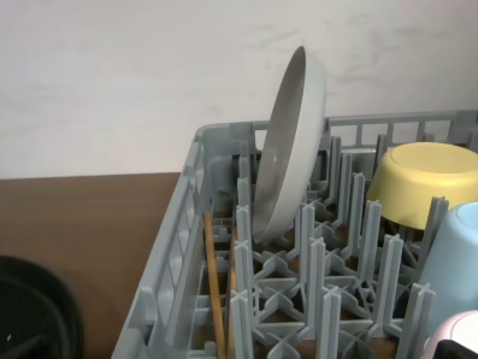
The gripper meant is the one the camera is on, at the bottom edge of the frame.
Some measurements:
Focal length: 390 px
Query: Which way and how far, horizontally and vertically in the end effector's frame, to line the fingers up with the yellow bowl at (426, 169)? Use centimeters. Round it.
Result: right: 17; down: 4
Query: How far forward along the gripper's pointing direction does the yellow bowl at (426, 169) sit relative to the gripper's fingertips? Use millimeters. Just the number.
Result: 269
